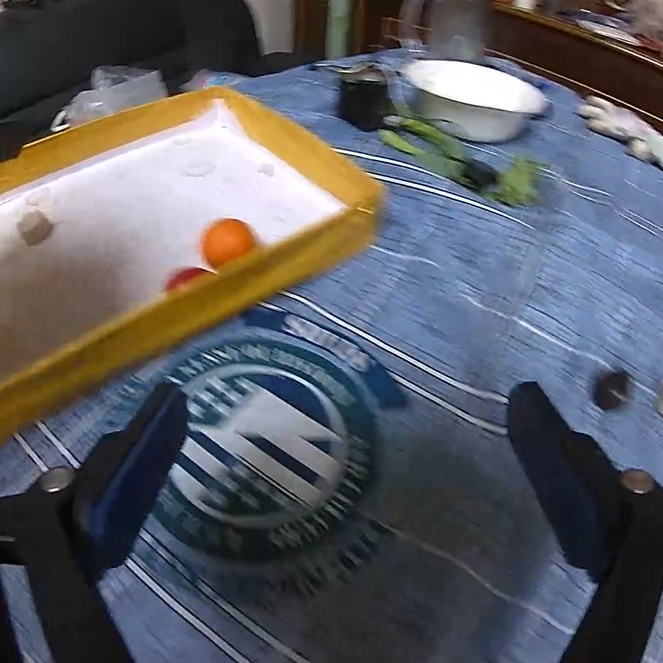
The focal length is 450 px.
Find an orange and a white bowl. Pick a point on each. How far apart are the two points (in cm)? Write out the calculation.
Orange: pixel (226, 239), depth ≈ 26.2 cm
White bowl: pixel (494, 115), depth ≈ 40.0 cm
Offset across the image ≈ 25.2 cm
Depth offset = 40.0 − 26.2 = 13.8 cm
Straight-line distance = √(offset across the image² + depth offset²) = √(25.2² + 13.8²) = 28.7 cm
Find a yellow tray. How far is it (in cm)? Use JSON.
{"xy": [52, 388], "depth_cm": 18.0}
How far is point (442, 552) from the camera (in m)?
0.161
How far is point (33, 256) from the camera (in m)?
0.269
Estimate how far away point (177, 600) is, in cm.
13.7
